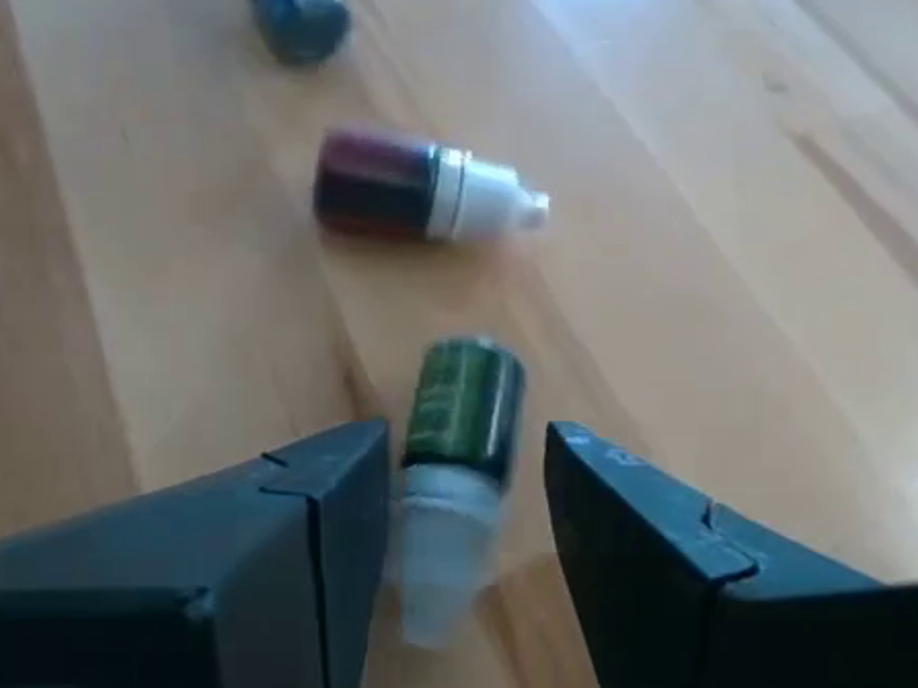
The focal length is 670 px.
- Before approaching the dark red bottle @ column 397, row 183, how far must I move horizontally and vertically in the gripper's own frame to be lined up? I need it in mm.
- Left 14 mm, then up 37 mm.
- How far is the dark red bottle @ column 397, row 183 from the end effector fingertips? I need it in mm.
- 55 mm.
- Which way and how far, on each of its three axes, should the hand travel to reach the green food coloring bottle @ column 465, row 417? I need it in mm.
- Left 2 mm, then up 4 mm, then forward 1 mm.
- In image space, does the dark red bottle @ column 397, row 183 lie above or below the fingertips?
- Above.
